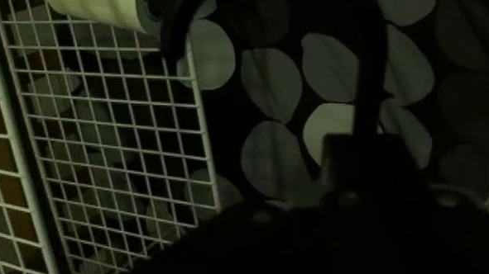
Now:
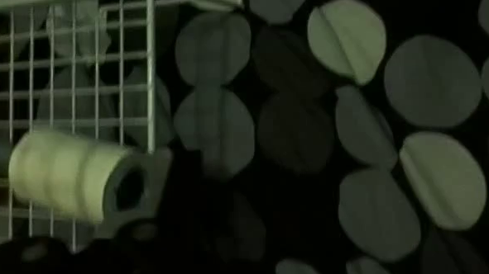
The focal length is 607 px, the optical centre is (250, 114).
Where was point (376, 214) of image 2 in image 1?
out of view
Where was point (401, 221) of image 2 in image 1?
out of view
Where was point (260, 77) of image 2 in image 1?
out of view
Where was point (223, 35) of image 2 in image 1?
out of view
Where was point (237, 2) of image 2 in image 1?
out of view
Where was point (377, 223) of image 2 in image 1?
out of view
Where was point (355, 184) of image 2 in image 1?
out of view
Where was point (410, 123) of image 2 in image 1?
out of view
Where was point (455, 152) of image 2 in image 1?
out of view
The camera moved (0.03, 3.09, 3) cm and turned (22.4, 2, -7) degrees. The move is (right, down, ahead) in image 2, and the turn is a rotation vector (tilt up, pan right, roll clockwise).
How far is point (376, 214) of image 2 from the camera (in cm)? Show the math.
Match in image 1: out of view, so can't triangulate
Depth by eye ≈ 54.4 cm
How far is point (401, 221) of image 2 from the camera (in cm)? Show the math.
Match in image 1: out of view, so can't triangulate
Depth by eye ≈ 53.1 cm
